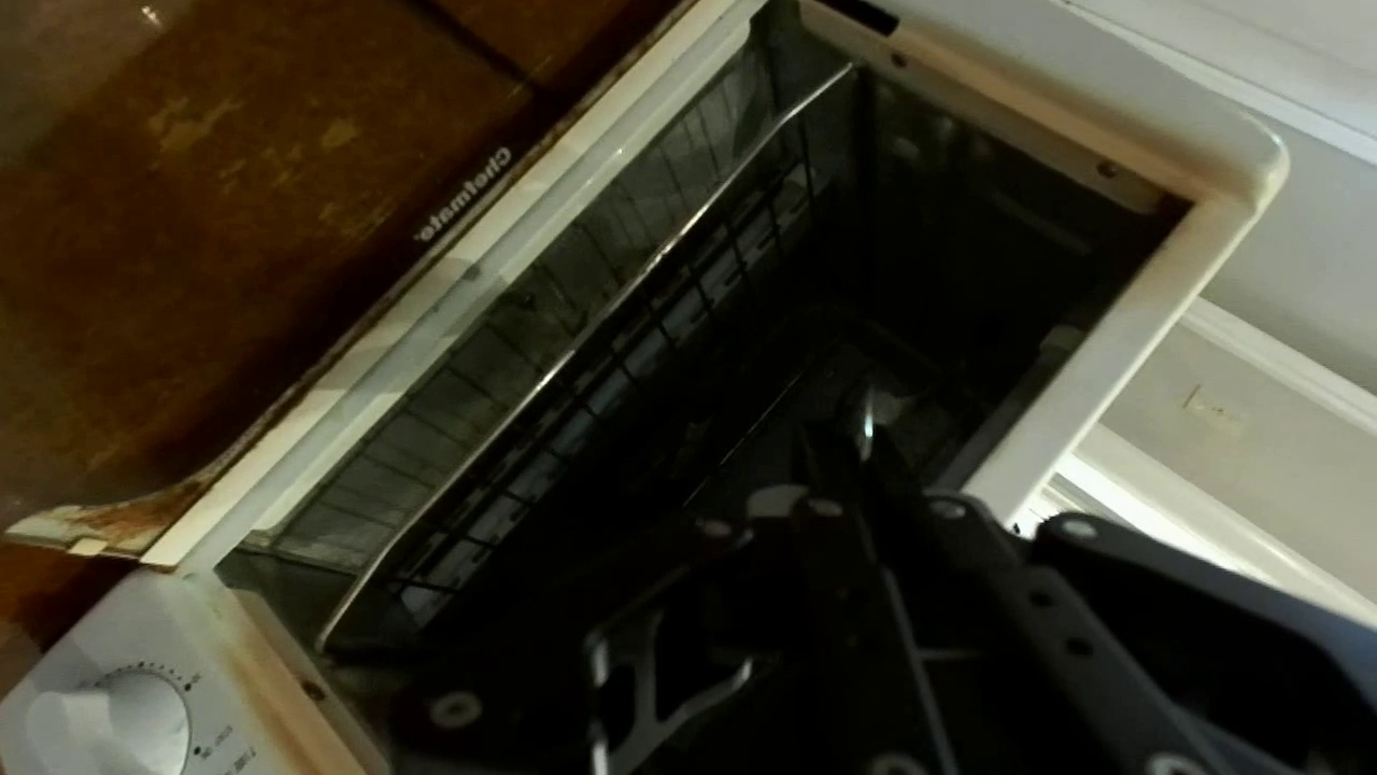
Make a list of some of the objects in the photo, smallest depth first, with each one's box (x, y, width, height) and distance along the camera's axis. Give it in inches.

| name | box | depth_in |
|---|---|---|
| white toaster oven | [0, 0, 1288, 775] | 11.8 |
| metal wire rack | [316, 66, 538, 584] | 13.2 |

